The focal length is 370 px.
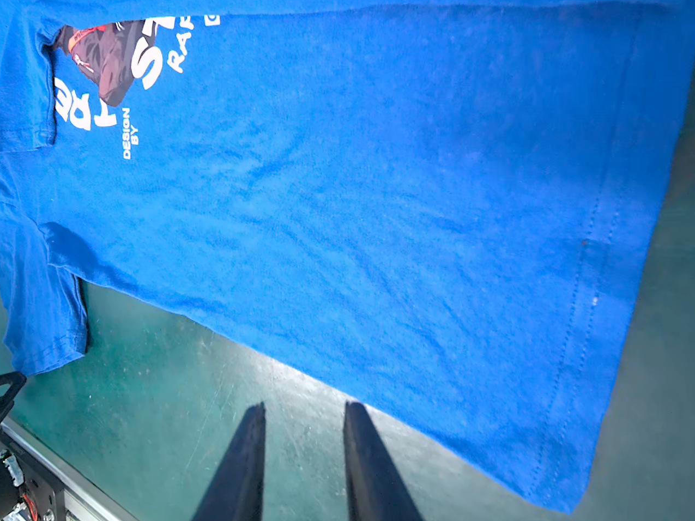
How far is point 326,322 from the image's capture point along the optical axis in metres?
0.216

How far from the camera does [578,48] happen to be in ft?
0.484

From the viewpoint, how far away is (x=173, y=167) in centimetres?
23.9

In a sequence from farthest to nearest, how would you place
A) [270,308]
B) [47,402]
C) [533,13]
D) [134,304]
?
[47,402]
[134,304]
[270,308]
[533,13]

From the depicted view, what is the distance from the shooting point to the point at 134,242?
27.0cm

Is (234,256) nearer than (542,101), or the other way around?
(542,101)

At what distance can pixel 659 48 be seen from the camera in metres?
0.140

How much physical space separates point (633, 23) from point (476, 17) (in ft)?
0.175

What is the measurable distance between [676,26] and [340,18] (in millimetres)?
129

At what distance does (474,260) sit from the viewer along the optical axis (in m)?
0.179

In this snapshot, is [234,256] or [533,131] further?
[234,256]

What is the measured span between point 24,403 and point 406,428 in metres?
0.465

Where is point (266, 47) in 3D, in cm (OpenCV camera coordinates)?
(-4.6, -11.3, 19.4)

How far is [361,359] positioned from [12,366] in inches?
18.42

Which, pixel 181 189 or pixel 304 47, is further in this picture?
pixel 181 189

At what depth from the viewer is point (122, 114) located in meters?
0.248

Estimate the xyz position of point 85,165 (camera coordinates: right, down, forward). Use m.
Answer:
(-0.221, -0.074, 0.277)

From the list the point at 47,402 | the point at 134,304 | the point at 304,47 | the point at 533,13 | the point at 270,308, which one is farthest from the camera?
the point at 47,402

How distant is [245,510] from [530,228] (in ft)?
0.486

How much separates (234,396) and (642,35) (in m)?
0.276

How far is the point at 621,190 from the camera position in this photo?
15.4cm

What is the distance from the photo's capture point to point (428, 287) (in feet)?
0.621

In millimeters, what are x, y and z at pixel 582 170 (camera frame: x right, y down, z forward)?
(91, -34, 156)
